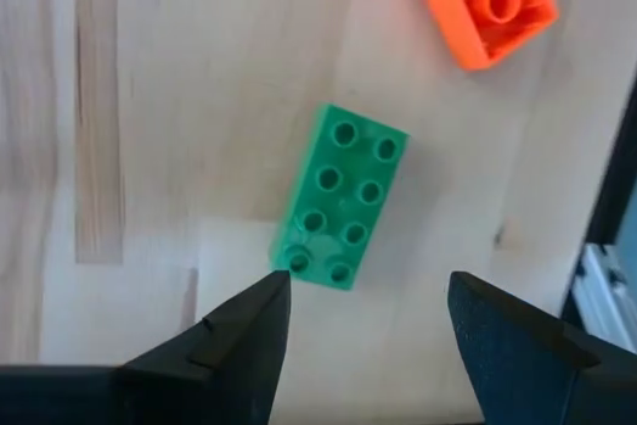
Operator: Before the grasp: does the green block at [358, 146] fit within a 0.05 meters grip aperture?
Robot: yes
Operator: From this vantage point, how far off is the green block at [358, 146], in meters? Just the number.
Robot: 0.14
